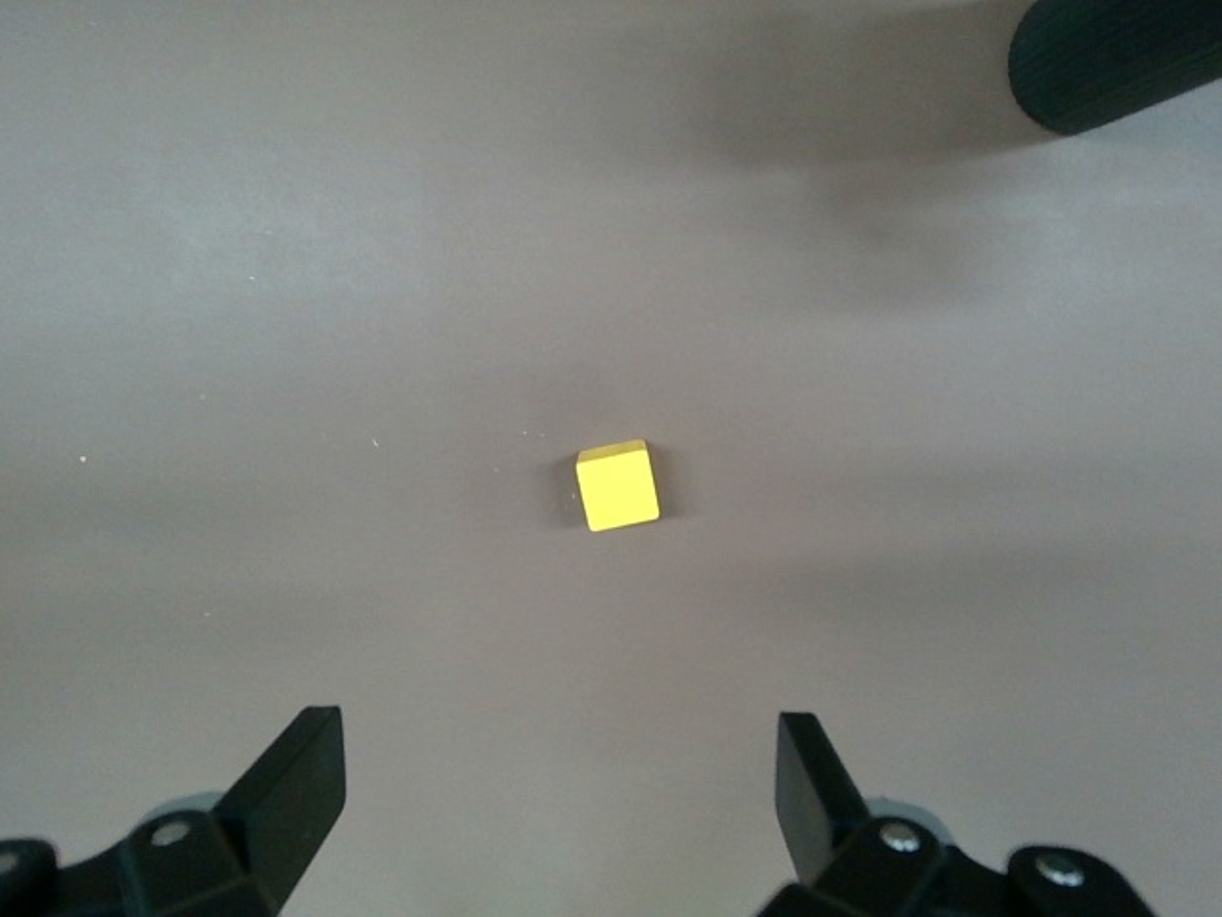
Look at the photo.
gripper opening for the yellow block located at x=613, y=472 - 1.9 in
